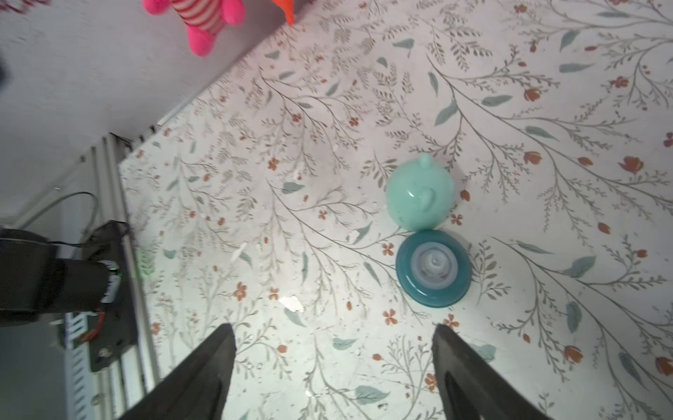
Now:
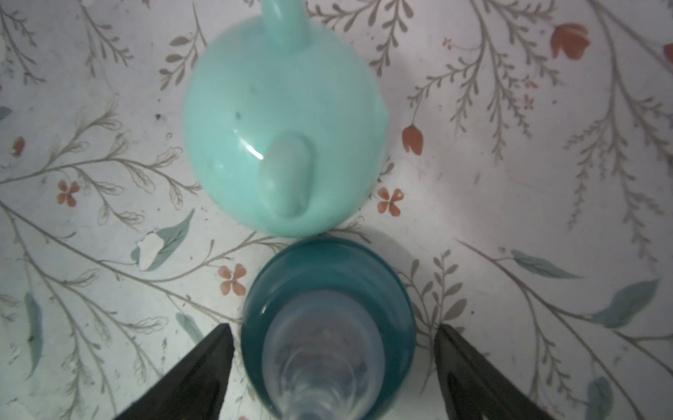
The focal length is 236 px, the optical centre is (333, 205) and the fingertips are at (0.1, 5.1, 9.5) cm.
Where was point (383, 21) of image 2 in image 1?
[449, 152]
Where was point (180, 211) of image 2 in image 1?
[366, 222]
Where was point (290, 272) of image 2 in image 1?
[417, 239]
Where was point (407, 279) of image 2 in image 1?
[467, 251]
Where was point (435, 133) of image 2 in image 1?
[474, 192]
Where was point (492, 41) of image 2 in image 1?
[497, 158]
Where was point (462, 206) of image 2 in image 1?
[490, 221]
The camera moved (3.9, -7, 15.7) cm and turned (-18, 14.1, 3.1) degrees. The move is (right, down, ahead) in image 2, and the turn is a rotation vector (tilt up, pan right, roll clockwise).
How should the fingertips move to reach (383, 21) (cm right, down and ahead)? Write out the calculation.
Match in image 1: (449, 152)
Lens distortion: small
With the camera's turn undone = (449, 152) rotated by (18, -14.1, -3.1) degrees = (388, 69)
Parallax in y = 69 - 21 = 48 px
Pixels from centre = 69 - 205 = -136 px
Depth = (focal length · move down - pixels from centre · move ahead) / parallax = (236 · (-7) - (-136) · 15.7) / 48 = (-1652 - (-2135.2)) / 48 = 483.2 / 48 = 10.1 cm
Right of the camera ≈ 2.2 cm
Down from the camera ≈ -7.4 cm
Offset = (right, down, depth) - fingertips = (2.2, -7.4, 10.1) - (0.1, 5.1, 9.5) = (2.1, -12.5, 0.6) cm
Is that point where the fingertips would close? no
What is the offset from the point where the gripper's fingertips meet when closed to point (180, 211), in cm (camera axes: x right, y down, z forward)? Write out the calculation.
Match in image 1: (366, 222)
Lens distortion: small
With the camera's turn undone = (366, 222) rotated by (18, -14.1, -3.1) degrees = (306, 146)
Parallax in x = 306 - 180 = 126 px
Pixels from centre = 306 - 333 = -27 px
Depth = (focal length · move right - pixels from centre · move ahead) / parallax = (236 · 3.9 - (-27) · 15.7) / 126 = (920.4 - (-423.9)) / 126 = 1344.3 / 126 = 10.7 cm
Right of the camera = (x - centre x) · depth / focal length = (180 - 333) · 10.7 / 236 = -6.9 cm
Down from the camera = (y - centre y) · depth / focal length = (211 - 205) · 10.7 / 236 = 0.3 cm
Offset = (right, down, depth) - fingertips = (-6.9, 0.3, 10.7) - (0.1, 5.1, 9.5) = (-7.0, -4.8, 1.2) cm
Is that point where the fingertips would close? no
